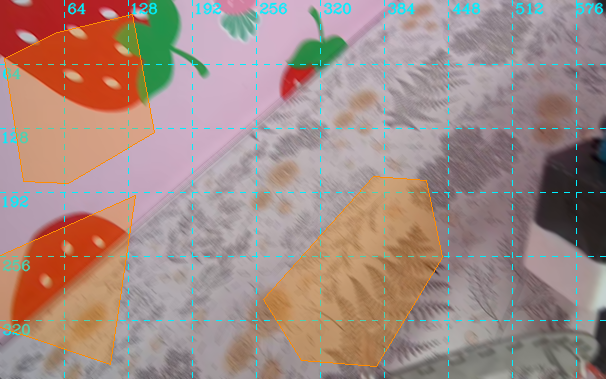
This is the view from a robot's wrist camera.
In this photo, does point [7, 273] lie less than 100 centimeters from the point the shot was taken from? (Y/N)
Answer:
Y
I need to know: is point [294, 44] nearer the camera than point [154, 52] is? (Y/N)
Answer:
N
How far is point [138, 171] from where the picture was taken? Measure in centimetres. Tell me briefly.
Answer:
About 54.4 centimeters.
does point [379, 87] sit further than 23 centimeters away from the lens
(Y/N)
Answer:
Y
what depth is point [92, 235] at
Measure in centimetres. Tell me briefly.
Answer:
The depth is 54.3 centimeters.
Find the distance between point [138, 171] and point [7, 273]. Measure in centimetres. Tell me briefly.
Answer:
About 17.2 centimeters apart.
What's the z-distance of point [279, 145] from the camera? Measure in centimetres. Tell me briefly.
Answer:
Point [279, 145] sits about 52.8 centimeters away.
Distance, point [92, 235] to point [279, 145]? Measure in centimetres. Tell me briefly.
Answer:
26.1 centimeters or so.
